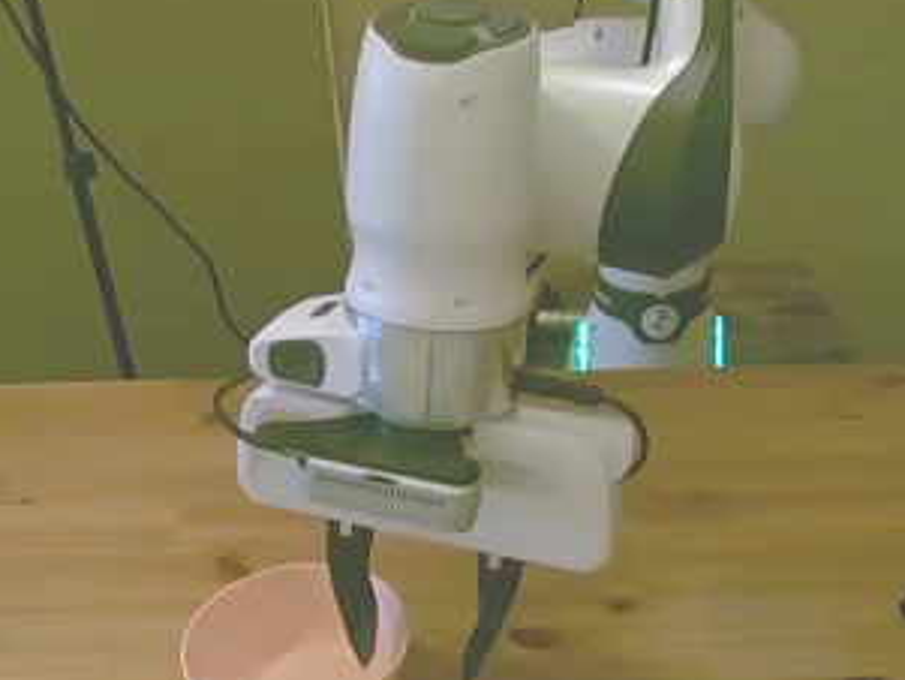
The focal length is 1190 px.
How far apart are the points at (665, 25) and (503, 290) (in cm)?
17.8
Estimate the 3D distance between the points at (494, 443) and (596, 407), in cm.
5.2
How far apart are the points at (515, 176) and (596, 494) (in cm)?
15.5
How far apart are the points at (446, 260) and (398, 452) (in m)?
0.116
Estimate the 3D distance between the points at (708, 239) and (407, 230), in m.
0.157
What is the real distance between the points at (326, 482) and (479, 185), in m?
0.186
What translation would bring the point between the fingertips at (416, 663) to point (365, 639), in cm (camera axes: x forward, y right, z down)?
0.3, -2.9, -1.3
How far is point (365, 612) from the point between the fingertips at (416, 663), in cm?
4.1
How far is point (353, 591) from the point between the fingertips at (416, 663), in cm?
5.9
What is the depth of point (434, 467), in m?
0.590
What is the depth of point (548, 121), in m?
0.564
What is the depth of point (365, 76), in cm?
50.0
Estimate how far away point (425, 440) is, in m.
0.567
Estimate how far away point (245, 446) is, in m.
0.611
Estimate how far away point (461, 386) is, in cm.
54.2
